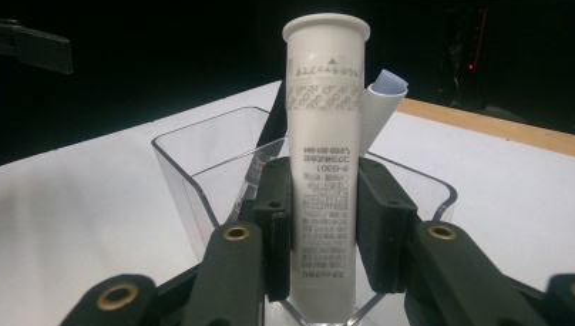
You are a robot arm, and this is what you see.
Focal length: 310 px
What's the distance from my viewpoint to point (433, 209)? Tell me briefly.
The camera is separated from point (433, 209) by 10.3 centimetres.
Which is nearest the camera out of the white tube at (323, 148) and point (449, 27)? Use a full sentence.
Between the white tube at (323, 148) and point (449, 27), the one more in the foreground is the white tube at (323, 148).
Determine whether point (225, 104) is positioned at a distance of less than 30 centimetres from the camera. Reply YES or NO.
NO
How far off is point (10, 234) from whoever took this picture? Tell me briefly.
The depth of point (10, 234) is 26.4 centimetres.
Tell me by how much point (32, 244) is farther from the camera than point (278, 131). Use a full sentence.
The distance from the camera to point (32, 244) exceeds that to point (278, 131) by 9.7 centimetres.
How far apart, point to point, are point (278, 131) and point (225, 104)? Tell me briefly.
The Euclidean distance from point (278, 131) to point (225, 104) measures 38.2 centimetres.
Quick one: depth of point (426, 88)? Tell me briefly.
The range from the camera to point (426, 88) is 165.3 centimetres.
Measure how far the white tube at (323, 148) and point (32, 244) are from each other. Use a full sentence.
A string stretched from the white tube at (323, 148) to point (32, 244) would measure 28.6 centimetres.
